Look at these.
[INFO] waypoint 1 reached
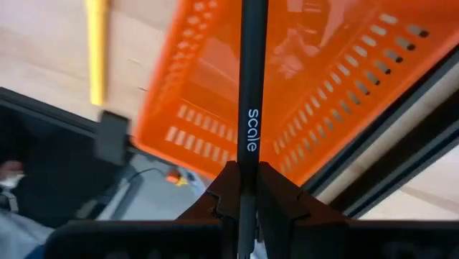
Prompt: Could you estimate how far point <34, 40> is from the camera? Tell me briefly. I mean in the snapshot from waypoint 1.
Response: In camera coordinates, point <34, 40> has a depth of 168 millimeters.

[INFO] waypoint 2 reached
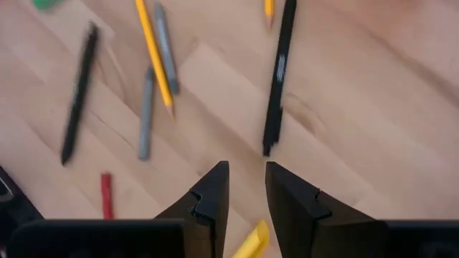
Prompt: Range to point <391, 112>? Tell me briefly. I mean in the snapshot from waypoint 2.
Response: Measured from the camera, point <391, 112> is 179 millimeters away.

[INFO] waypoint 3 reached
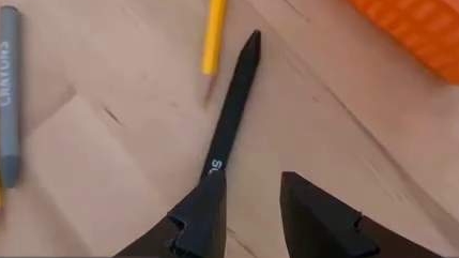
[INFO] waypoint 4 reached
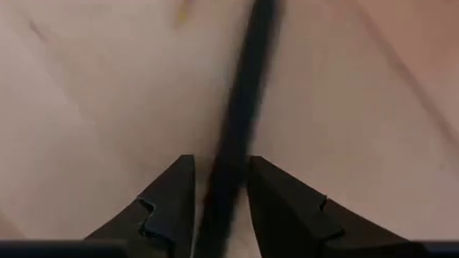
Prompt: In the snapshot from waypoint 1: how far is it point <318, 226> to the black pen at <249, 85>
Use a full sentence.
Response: The vector from point <318, 226> to the black pen at <249, 85> has a length of 48 millimeters.

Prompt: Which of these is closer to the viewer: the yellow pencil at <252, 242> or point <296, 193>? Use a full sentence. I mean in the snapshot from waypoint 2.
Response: Measured from the camera, the closer of the yellow pencil at <252, 242> and point <296, 193> is point <296, 193>.

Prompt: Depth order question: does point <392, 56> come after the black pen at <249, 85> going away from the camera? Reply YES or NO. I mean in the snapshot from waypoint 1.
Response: YES

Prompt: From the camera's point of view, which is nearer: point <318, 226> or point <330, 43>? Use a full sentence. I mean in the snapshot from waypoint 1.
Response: For point <318, 226> versus point <330, 43>, closer to the camera is point <318, 226>.

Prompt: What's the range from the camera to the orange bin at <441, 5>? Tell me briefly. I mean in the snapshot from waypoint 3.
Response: The depth of the orange bin at <441, 5> is 113 millimeters.

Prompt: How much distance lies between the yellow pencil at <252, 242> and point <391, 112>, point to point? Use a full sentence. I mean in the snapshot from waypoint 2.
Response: Going straight from the yellow pencil at <252, 242> to point <391, 112> covers 151 millimeters.

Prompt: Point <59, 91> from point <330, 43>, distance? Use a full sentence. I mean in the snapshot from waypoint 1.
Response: A string stretched from point <59, 91> to point <330, 43> would measure 210 millimeters.

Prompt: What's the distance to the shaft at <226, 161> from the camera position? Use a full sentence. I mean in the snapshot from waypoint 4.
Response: The estimated depth of the shaft at <226, 161> from the camera is 111 millimeters.

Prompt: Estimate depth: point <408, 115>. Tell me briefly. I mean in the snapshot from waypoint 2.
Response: The z-distance from the camera to point <408, 115> is 177 millimeters.

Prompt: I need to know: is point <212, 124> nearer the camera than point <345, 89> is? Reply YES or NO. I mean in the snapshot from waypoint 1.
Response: NO

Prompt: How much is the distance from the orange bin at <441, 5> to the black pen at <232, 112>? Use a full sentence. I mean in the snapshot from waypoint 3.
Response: The segment joining the orange bin at <441, 5> and the black pen at <232, 112> has a length of 88 millimeters.

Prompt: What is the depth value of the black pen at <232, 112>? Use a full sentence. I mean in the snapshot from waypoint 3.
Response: From the look of it, the black pen at <232, 112> is 159 millimeters from the camera.

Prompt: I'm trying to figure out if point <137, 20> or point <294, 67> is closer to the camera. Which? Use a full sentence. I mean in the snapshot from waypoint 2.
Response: For point <137, 20> versus point <294, 67>, closer to the camera is point <294, 67>.

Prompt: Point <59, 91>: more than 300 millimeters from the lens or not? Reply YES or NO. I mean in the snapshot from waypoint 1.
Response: NO

